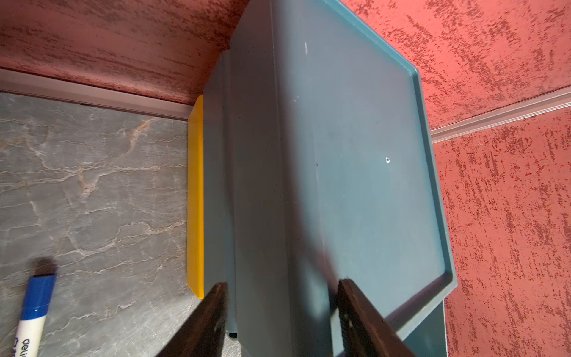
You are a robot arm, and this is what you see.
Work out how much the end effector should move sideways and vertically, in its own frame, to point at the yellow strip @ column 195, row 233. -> left: 10 centimetres, down: 6 centimetres
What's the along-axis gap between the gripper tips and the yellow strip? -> 11 centimetres
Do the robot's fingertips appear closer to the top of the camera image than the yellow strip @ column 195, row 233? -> no
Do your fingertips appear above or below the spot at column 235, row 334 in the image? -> above
